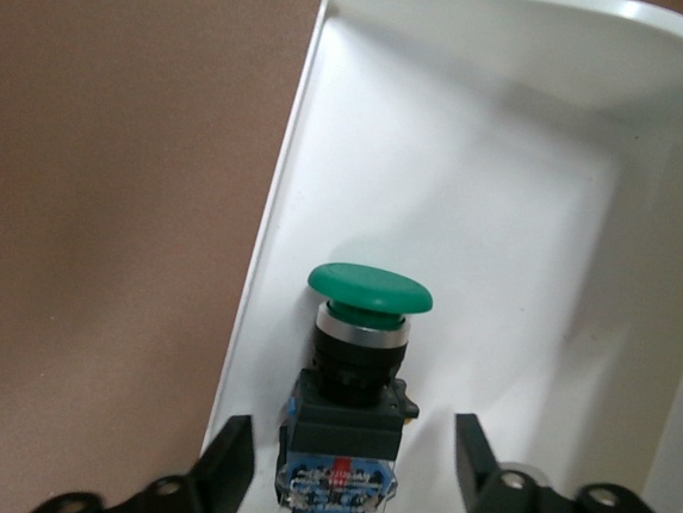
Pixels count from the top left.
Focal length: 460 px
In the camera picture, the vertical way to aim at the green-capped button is up.
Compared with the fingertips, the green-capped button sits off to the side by 0.7 cm right.
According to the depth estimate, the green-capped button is 13.0 cm from the camera.
